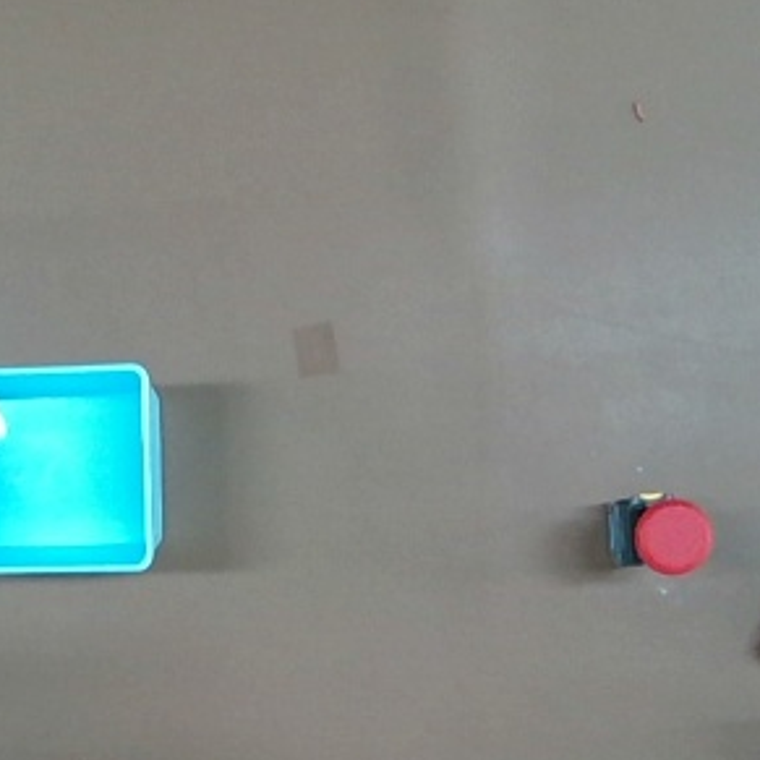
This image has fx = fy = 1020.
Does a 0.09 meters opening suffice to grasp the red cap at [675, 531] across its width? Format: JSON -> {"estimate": true}
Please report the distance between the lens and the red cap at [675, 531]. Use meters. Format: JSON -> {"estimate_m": 0.509}
